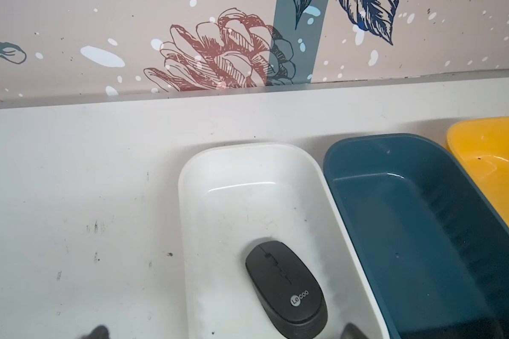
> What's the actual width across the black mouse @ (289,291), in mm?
Best guess: 58 mm.
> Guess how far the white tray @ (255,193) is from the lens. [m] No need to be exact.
Roughly 0.38 m.
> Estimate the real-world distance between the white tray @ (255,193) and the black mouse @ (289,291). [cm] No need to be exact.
approx 13 cm
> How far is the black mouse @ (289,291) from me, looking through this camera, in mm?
The depth is 282 mm.
